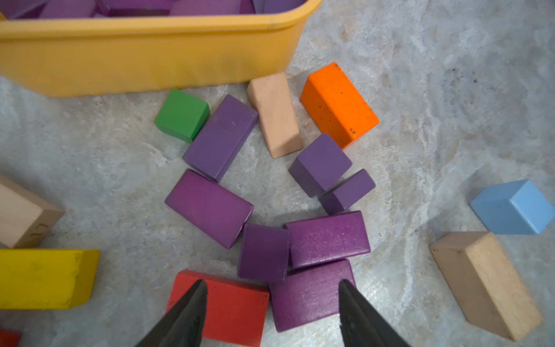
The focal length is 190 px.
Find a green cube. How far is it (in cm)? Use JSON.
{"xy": [182, 117], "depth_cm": 14.5}
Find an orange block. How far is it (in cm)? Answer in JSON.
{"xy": [338, 109], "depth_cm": 14.7}
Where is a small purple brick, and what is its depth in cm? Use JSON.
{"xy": [203, 201], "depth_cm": 13.4}
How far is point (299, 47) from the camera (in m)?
0.192
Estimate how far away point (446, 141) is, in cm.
18.9
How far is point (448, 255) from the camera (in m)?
0.146
